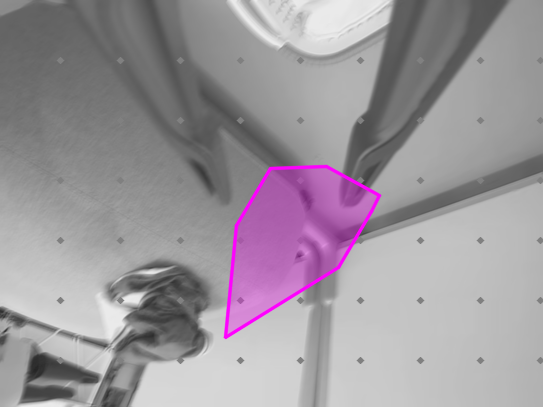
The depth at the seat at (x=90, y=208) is 35.8 cm.
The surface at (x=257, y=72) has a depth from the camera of 52.2 cm.
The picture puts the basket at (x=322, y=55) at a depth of 33.8 cm.
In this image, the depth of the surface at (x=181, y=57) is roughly 6.8 cm.
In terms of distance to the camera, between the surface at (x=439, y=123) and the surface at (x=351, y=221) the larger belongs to the surface at (x=351, y=221).
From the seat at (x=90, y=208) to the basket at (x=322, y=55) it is 34.5 cm.
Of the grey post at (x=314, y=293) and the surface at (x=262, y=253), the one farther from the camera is the grey post at (x=314, y=293).
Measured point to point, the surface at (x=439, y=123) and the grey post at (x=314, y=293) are 50.8 cm apart.
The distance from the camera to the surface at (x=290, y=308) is 79.6 cm.
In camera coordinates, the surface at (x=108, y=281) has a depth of 46.4 cm.
